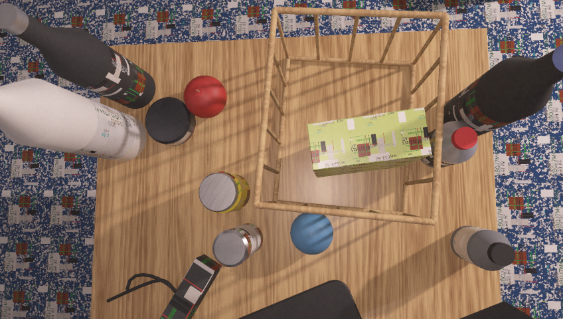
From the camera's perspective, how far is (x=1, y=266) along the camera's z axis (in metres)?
1.381

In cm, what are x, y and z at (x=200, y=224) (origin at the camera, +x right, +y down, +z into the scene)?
(-14.5, 11.8, 68.7)

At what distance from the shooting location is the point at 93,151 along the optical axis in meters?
0.591

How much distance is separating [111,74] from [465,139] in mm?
521

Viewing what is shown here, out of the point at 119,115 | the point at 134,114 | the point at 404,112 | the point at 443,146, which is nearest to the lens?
the point at 404,112

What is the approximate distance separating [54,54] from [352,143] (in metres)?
0.401

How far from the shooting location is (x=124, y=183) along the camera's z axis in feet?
2.334

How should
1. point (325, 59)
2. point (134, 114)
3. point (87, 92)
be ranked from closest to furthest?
point (325, 59)
point (134, 114)
point (87, 92)

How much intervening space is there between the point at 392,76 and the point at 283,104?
19.7 cm

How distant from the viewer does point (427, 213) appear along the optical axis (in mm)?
644

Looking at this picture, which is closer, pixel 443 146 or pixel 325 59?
pixel 443 146

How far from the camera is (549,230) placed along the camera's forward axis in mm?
1180

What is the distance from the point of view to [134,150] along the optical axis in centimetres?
68.7

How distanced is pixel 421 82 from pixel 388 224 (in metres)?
0.241

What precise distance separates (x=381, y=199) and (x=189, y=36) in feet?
3.344

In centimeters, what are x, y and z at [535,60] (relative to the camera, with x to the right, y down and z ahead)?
(27.3, -10.6, 41.1)

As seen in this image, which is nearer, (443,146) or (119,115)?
(443,146)

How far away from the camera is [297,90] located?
0.690m

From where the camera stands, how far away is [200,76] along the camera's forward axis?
0.653 m

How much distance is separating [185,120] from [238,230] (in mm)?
235

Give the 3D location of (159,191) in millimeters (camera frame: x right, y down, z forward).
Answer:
(-225, 58, 702)

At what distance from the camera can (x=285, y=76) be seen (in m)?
0.685
